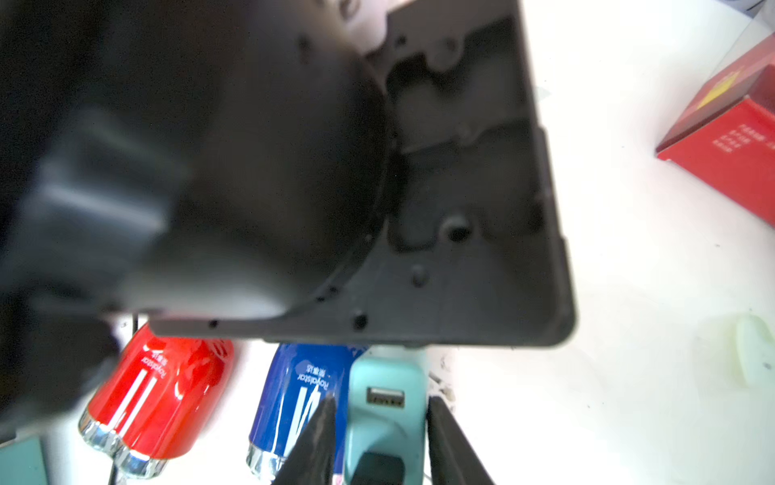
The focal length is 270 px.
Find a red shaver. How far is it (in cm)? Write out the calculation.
Location: (160, 395)
Endpoints: (118, 369), (204, 426)
Apparent size = sqrt((204 - 118)^2 + (426 - 369)^2) = 103 px
Real size: about 5.0 cm
Distance from the camera = focal length * real size / apparent size = 270 * 5.0 / 103 = 13.1 cm
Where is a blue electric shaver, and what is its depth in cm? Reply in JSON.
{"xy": [299, 390], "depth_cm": 12.8}
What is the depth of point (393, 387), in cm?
8.1
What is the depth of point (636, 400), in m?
0.14
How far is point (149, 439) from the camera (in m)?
0.13
